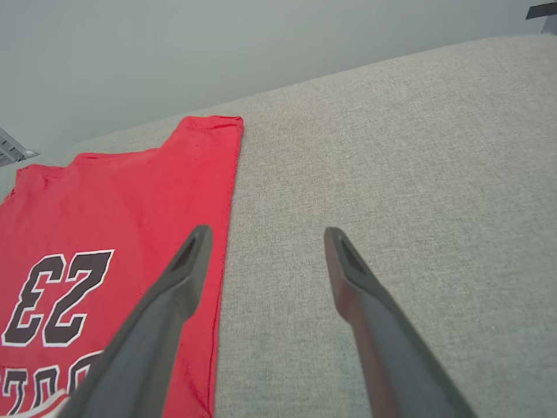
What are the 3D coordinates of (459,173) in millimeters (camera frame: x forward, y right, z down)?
(222, 136, -27)

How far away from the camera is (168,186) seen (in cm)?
28.1

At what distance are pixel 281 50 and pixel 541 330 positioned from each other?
524 millimetres

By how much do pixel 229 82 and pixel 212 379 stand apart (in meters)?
0.537

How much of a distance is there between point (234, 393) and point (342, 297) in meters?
0.123

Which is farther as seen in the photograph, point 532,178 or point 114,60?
point 114,60

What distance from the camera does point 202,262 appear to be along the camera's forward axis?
0.299 ft

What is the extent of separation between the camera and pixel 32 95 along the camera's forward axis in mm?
578

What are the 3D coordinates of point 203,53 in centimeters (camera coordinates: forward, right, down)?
(51.7, -14.0, -29.1)

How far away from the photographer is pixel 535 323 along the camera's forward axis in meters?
0.158

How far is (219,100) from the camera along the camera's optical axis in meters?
0.595

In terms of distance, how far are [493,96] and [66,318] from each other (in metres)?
0.417

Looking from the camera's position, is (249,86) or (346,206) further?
(249,86)

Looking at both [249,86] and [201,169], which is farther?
[249,86]

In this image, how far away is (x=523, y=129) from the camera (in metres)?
0.237

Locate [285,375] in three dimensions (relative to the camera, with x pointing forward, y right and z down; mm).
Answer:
(165, 4, 97)

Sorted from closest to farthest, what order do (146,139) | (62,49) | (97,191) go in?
(97,191)
(146,139)
(62,49)

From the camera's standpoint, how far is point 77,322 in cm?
21.0

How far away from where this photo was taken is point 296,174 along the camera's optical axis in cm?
25.4

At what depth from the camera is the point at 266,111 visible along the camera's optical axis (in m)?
0.335

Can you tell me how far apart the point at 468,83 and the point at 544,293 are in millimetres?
212

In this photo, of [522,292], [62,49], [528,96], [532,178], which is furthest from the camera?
[62,49]

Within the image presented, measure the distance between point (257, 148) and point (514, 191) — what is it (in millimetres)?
208
